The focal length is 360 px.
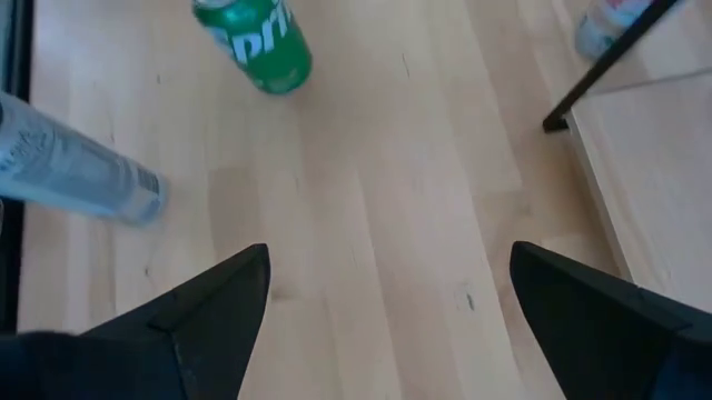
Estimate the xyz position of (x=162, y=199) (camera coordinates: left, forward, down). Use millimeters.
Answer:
(179, 332, -2)

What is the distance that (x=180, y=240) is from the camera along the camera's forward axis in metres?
0.327

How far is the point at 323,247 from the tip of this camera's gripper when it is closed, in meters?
0.212

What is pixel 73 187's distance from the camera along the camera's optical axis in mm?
240

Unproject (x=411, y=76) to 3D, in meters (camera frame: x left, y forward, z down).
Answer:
(-0.053, 0.350, -0.122)

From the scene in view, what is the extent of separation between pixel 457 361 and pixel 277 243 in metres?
0.179

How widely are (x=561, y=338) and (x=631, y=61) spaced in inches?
14.42

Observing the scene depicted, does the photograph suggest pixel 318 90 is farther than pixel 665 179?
Yes

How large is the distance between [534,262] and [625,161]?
240mm

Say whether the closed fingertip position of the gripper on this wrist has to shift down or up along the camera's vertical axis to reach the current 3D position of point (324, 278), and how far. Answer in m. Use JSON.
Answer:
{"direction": "down", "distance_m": 0.048}

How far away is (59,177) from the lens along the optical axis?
0.227 meters

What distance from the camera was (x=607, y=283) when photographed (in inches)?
3.05

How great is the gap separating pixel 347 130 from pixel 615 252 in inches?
9.36

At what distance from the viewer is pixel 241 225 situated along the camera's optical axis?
326 mm

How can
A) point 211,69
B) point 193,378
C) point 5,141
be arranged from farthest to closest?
point 211,69
point 5,141
point 193,378

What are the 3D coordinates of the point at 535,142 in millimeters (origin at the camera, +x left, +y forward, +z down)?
(-162, 324, -53)

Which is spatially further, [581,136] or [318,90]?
[318,90]

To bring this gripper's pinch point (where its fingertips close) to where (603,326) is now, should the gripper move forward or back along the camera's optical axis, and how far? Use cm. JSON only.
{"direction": "back", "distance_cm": 3.7}

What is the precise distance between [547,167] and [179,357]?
330 mm

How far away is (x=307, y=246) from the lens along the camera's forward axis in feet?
1.041

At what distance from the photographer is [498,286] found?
297mm

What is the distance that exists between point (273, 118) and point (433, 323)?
238 millimetres

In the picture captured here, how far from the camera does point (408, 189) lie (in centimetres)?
32.3

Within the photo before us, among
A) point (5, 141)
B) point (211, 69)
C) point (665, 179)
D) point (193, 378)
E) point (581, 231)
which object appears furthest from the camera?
point (211, 69)

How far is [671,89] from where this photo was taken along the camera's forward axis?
0.280m

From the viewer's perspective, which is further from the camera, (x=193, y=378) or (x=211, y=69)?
(x=211, y=69)

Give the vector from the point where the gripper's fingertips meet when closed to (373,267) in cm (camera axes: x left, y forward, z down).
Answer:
(-0.4, 19.9, 3.8)
